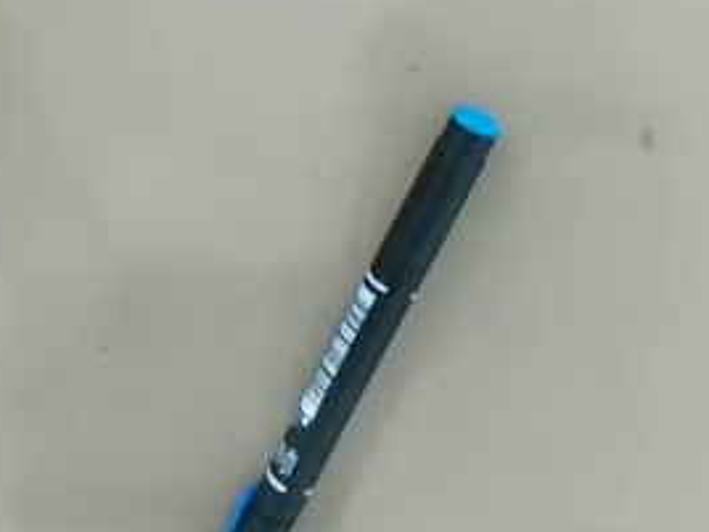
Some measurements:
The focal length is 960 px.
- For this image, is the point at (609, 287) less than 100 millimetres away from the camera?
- No.
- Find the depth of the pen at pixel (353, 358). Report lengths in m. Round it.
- 0.19 metres.
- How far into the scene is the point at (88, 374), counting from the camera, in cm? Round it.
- 21 centimetres.
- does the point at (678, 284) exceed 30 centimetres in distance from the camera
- No.
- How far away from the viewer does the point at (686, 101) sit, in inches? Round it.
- 7 inches.
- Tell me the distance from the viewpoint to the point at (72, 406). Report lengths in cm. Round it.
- 21 centimetres.
